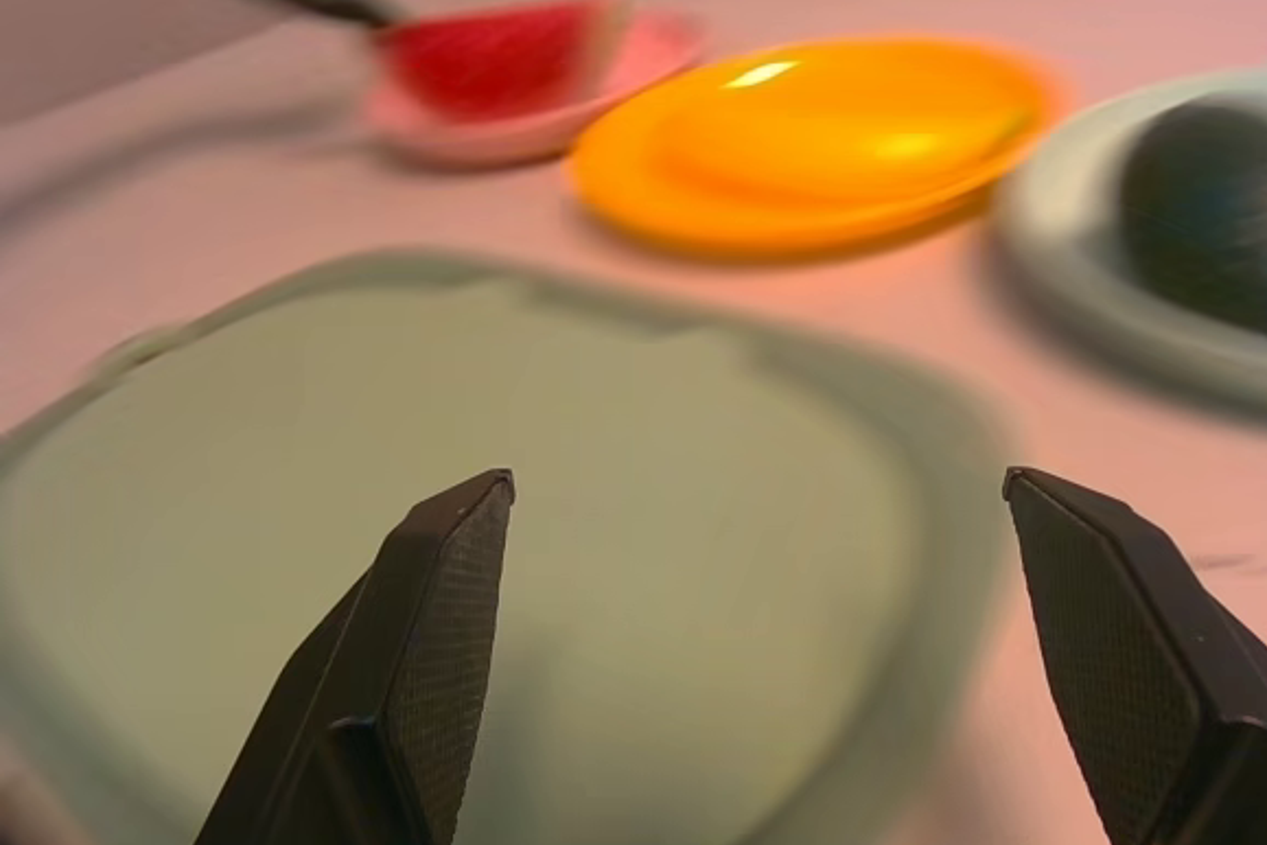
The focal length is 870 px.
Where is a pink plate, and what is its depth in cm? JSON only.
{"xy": [664, 42], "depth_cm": 46.2}
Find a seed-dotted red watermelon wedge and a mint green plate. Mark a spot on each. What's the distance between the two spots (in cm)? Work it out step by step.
Seed-dotted red watermelon wedge: pixel (521, 60), depth ~ 41.9 cm
Mint green plate: pixel (751, 557), depth ~ 21.0 cm
Difference across the image ~ 23.7 cm
Depth difference = 41.9 - 21.0 = 20.9 cm
Total distance = sqrt(difference across the image**2 + depth difference**2) = sqrt(23.7**2 + 20.9**2) = 31.6 cm
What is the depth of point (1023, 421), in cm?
23.3
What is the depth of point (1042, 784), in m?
0.162
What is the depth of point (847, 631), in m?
0.192
